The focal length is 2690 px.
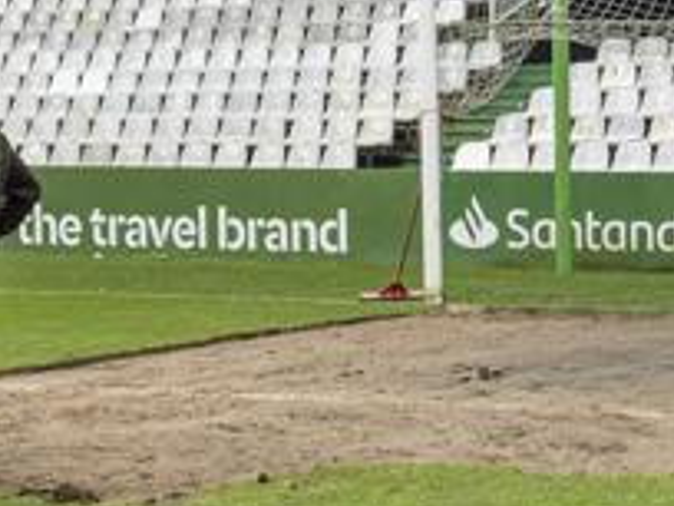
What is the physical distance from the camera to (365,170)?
25.1 metres

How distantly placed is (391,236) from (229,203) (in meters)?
1.82

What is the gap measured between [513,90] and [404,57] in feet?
4.94

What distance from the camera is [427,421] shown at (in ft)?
42.8

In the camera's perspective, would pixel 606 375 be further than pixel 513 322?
No

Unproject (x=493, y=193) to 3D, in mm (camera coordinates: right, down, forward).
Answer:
(1421, -540, 24669)

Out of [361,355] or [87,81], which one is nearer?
[361,355]

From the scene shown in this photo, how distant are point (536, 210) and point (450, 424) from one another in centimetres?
1168

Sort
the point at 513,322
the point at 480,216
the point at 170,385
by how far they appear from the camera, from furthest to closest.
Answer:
the point at 480,216 > the point at 513,322 > the point at 170,385

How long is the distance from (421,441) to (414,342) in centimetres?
519

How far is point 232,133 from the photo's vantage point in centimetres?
2743

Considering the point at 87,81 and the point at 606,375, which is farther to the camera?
the point at 87,81

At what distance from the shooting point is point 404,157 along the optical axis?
2613cm

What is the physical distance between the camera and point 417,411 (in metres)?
13.5

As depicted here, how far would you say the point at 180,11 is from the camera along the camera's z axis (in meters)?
30.1

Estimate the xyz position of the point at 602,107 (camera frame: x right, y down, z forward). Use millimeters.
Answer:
(2479, -1358, 25471)

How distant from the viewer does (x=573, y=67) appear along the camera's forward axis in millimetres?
26277

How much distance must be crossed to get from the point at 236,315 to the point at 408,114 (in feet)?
23.0

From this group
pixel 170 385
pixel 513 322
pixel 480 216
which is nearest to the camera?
pixel 170 385

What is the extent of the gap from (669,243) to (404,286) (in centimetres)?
327

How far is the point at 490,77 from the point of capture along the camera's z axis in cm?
2645

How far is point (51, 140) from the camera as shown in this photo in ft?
93.3

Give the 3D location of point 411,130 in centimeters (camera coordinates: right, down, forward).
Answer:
(72, -119, 2640)
